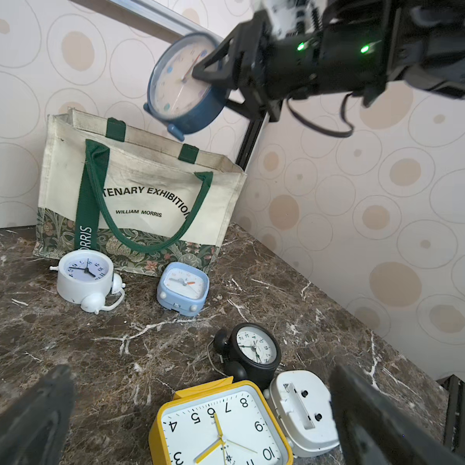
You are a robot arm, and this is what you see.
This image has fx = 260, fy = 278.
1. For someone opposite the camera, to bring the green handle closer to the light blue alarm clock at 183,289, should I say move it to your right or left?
left
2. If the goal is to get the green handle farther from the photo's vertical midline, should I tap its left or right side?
right
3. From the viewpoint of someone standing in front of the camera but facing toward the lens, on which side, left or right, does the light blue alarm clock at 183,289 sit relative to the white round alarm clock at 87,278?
left
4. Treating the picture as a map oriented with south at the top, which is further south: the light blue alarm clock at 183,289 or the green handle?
the green handle
